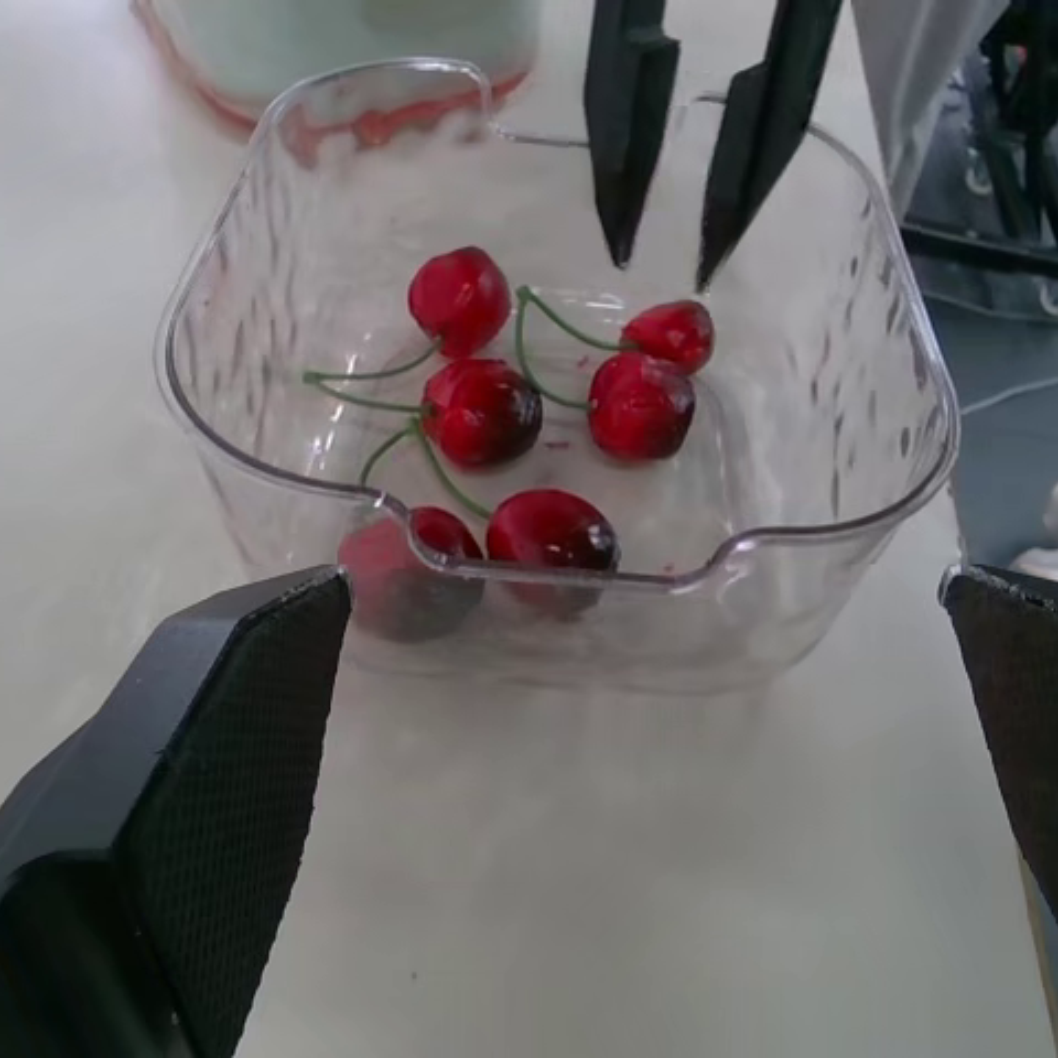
To pick up the cherry located at (x=459, y=296), how wide is it across? Measure in cm. Digits only. 2.8
How far is the cherry located at (x=459, y=296) from where the picture was taken? Measure in cm. Digits only. 24.3
